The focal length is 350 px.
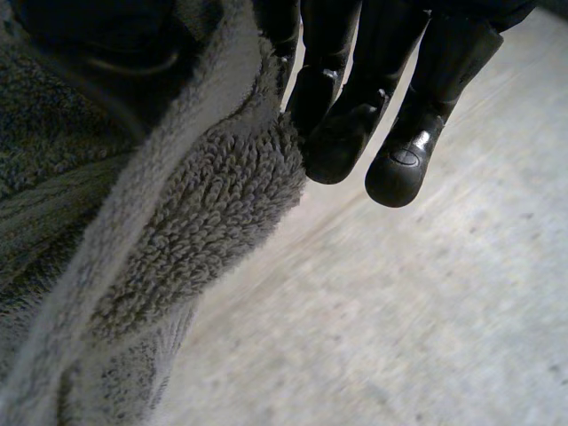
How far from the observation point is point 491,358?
63.7cm

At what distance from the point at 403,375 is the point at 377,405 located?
2.74 inches

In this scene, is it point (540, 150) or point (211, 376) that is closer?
point (211, 376)

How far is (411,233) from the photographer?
75.7 centimetres

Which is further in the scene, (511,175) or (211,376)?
(511,175)

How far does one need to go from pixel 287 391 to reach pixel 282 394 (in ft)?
0.034

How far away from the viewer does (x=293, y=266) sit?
2.371 feet

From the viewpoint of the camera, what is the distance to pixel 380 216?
77.9 centimetres

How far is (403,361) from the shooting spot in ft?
2.082

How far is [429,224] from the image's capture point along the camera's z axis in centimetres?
76.7

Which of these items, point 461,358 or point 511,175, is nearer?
point 461,358

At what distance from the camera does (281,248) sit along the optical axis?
742mm

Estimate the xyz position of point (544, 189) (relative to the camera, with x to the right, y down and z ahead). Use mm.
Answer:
(618, -48, 812)

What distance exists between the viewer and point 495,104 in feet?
3.091

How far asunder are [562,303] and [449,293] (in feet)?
0.725

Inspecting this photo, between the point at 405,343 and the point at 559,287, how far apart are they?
0.348 m

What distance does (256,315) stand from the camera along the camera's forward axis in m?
0.676

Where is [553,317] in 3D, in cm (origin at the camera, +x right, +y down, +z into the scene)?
(52.9, 20.8, 67.2)

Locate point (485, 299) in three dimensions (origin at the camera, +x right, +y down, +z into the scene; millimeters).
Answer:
(406, 177, 688)

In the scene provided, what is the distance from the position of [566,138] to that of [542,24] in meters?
0.477

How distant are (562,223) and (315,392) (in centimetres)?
65.5
